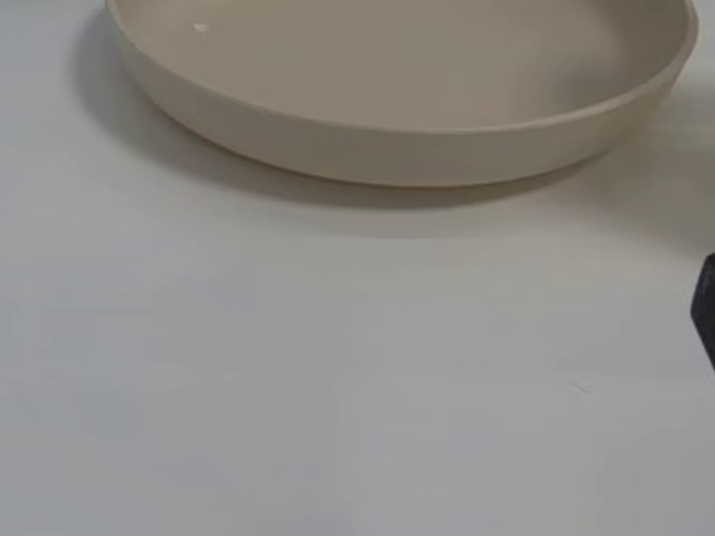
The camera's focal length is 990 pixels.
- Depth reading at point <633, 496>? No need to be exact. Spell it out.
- Twenty-three centimetres.
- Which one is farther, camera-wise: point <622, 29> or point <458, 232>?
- Point <622, 29>.
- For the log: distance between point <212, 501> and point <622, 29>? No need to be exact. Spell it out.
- Twenty-six centimetres.
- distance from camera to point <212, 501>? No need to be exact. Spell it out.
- Twenty-two centimetres.
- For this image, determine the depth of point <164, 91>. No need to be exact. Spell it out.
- Thirty-two centimetres.
